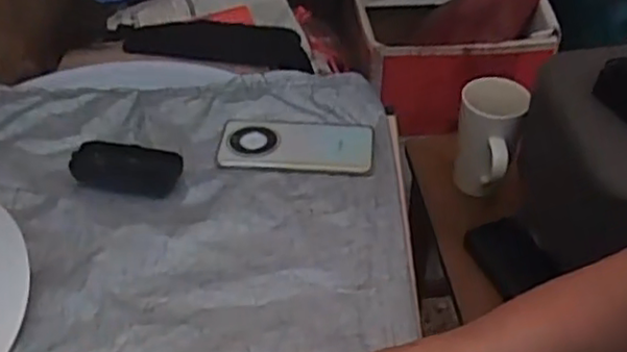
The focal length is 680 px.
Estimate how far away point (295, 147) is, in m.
0.729
